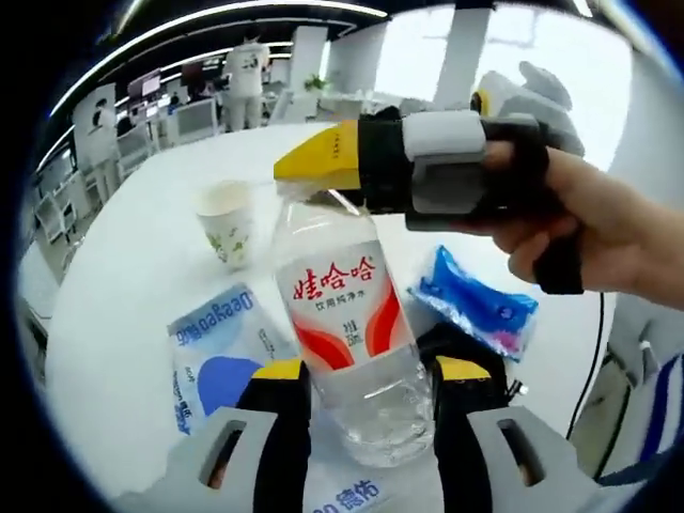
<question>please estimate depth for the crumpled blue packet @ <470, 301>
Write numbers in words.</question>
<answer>Twenty-one centimetres.</answer>
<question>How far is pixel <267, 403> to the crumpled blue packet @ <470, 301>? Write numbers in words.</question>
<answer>Twenty centimetres.</answer>
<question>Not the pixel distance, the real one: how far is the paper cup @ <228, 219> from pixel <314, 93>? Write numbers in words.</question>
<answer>Three hundred fifty-three centimetres.</answer>
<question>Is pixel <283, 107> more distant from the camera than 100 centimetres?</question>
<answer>Yes.</answer>
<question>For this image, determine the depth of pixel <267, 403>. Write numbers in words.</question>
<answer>Seven centimetres.</answer>
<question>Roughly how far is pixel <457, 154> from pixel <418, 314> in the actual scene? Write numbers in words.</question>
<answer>Eighteen centimetres.</answer>
